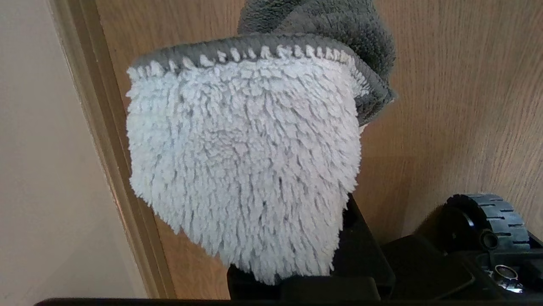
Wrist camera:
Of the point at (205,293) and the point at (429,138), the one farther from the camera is the point at (205,293).
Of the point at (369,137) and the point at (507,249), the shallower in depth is the point at (507,249).
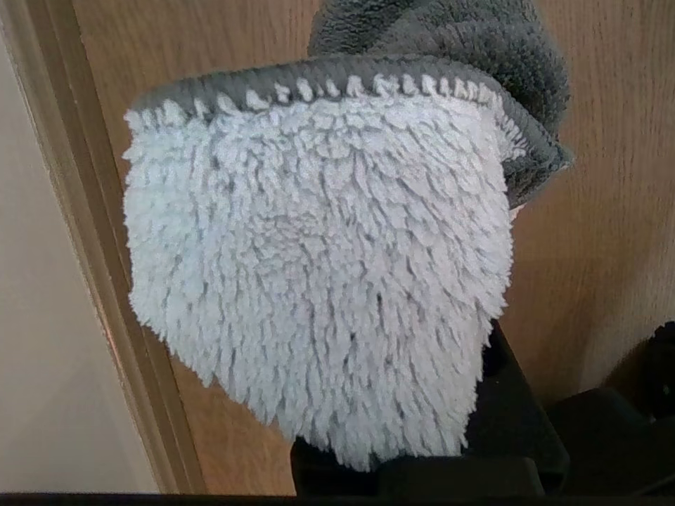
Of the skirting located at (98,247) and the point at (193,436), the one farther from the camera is the point at (193,436).
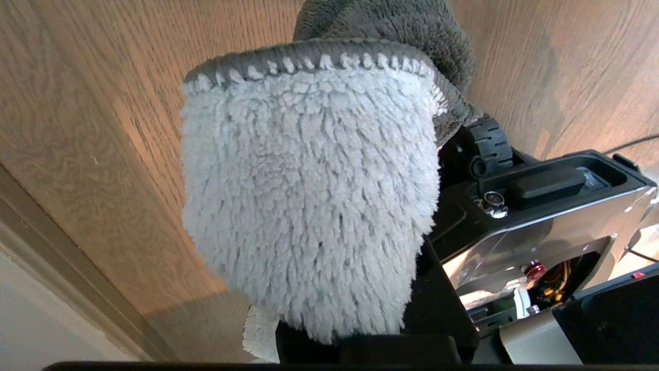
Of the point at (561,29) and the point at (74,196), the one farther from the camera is the point at (561,29).
